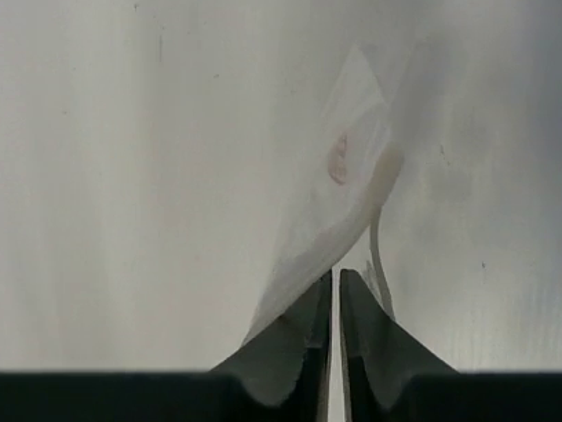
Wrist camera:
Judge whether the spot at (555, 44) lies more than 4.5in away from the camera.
Yes.
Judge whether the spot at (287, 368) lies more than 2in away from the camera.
Yes.
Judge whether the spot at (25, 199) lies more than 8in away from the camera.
Yes.
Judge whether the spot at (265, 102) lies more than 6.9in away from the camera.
Yes.
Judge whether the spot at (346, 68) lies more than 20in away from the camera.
No.
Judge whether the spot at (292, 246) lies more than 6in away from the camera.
Yes.
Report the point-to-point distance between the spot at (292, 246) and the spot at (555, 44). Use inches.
6.3in or so.
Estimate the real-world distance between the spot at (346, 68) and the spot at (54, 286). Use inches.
They're about 12.2in apart.
